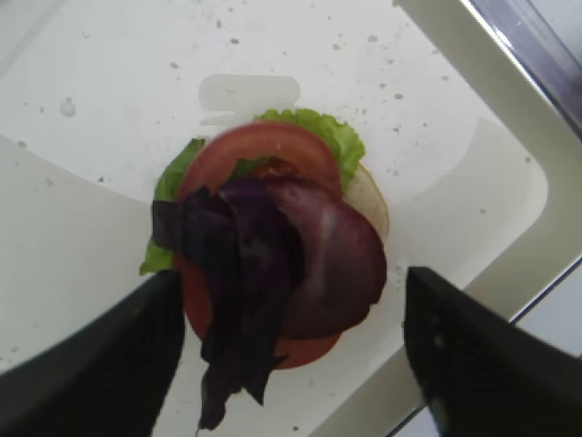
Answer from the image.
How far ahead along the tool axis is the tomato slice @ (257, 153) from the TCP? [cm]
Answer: 4.7 centimeters.
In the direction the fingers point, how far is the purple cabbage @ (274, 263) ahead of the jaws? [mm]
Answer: 15 millimeters.
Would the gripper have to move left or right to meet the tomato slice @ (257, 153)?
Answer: Left.
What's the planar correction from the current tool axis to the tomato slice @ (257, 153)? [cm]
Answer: 1.2 centimeters left and 2.8 centimeters up.
